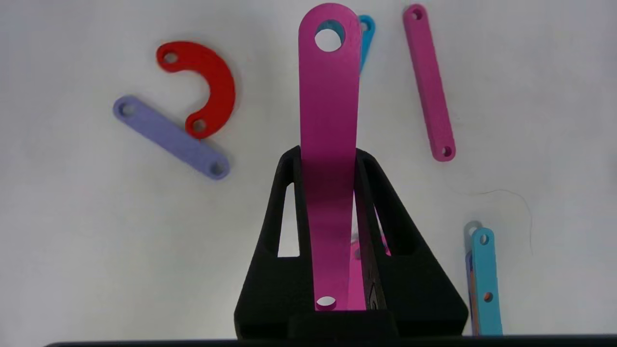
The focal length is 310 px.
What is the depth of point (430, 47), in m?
0.25
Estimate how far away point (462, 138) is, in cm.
26.5
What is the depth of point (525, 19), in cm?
27.5
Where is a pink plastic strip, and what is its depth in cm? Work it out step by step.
Pixel: (416, 16)
Endpoints: (417, 85), (441, 80)
Size in the image = √((441 - 417)² + (85 - 80)²) = 25 px
True size ≈ 2.0 cm
Distance from the camera = focal length × true size / size in the image = 310 × 2.0 / 25 = 24.8 cm
